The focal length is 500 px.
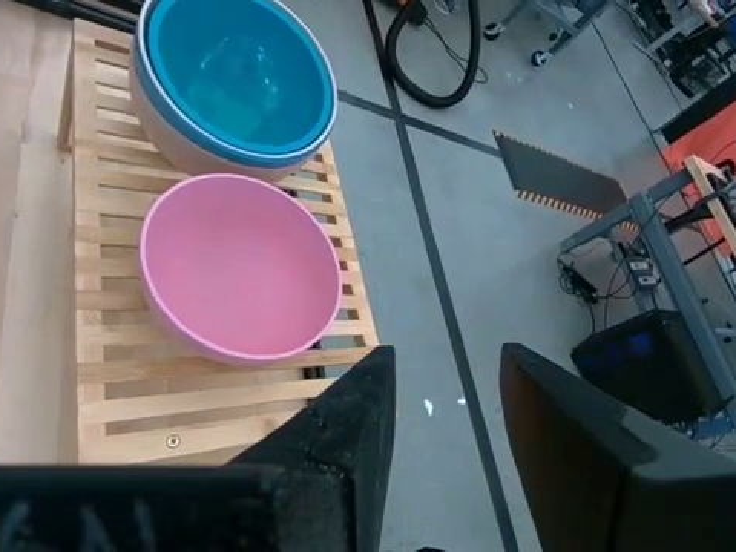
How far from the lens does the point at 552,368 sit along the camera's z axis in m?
0.090

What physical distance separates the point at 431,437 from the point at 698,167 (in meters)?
1.726

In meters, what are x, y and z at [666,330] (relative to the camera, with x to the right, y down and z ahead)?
(1.278, 0.233, 2.029)

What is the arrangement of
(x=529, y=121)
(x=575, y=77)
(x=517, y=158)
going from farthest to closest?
(x=575, y=77), (x=529, y=121), (x=517, y=158)

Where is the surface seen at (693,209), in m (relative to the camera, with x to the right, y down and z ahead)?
(1.655, -0.339, 2.397)

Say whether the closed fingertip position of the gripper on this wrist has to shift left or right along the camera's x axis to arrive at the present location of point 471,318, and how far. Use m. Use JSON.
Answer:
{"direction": "right", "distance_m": 0.432}

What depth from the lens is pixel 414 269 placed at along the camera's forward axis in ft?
6.754

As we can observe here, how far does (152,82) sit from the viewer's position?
0.372m

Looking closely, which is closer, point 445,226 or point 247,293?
point 247,293

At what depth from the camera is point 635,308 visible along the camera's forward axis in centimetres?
250.9

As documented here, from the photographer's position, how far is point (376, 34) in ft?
8.946

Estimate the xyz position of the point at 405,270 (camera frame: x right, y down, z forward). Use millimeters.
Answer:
(158, -22, 2026)

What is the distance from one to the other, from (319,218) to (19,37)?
1.422 ft

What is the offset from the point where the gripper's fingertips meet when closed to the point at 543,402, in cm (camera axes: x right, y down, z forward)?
(1.1, 0.1, -3.0)

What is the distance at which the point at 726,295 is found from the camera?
11.531 feet

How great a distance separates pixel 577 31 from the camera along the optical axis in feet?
12.020

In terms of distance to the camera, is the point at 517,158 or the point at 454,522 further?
the point at 517,158

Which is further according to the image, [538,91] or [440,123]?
[538,91]

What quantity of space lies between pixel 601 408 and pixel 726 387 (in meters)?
2.373

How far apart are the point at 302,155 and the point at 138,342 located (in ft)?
0.642

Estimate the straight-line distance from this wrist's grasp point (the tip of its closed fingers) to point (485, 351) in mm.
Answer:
2038

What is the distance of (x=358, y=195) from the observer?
6.813ft

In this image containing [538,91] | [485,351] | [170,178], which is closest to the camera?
[170,178]

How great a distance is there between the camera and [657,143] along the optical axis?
4.563 metres

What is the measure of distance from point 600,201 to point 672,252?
117.4cm

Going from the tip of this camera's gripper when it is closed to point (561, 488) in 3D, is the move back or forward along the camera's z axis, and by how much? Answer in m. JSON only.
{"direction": "back", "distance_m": 0.036}

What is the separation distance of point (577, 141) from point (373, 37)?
175.6cm
